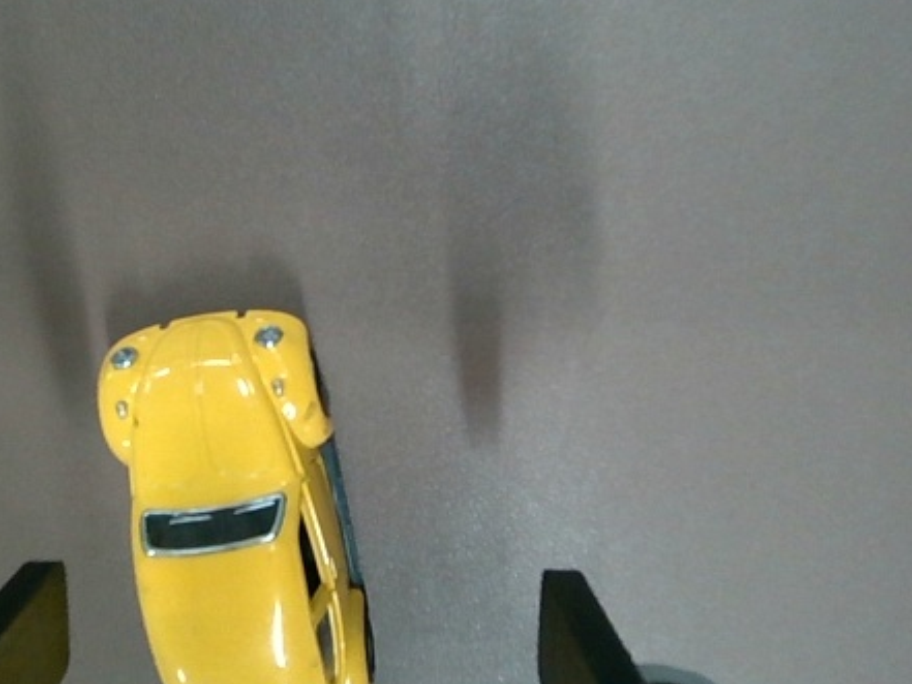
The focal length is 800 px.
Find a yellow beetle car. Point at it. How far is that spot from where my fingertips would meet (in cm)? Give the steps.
Where the fingertips would meet: at (305, 613), depth ≈ 16.4 cm
Yellow beetle car: at (214, 414), depth ≈ 16.3 cm
Ahead = object depth - fingertip depth = 16.3 - 16.4 = -0.1 cm
Right of the fingertips ≈ -1.9 cm
Down from the fingertips ≈ -4.1 cm
Distance = sqrt(ahead^2 + right^2 + down^2) = sqrt((-0.1)^2 + (-1.9)^2 + (-4.1)^2) = 4.5 cm
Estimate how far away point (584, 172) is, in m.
0.171
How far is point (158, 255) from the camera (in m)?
0.181
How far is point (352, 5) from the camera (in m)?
0.166
